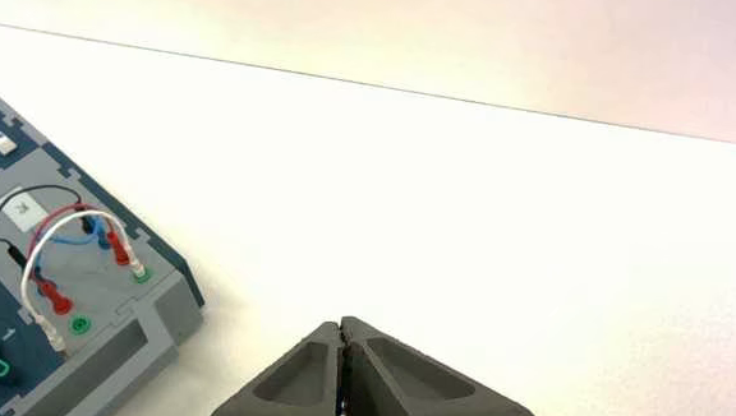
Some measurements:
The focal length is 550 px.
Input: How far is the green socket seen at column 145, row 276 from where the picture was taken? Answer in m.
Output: about 0.395 m
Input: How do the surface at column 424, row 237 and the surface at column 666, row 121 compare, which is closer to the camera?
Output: the surface at column 424, row 237
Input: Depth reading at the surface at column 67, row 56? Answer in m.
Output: about 0.684 m
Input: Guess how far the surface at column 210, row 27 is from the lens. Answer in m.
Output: about 0.649 m
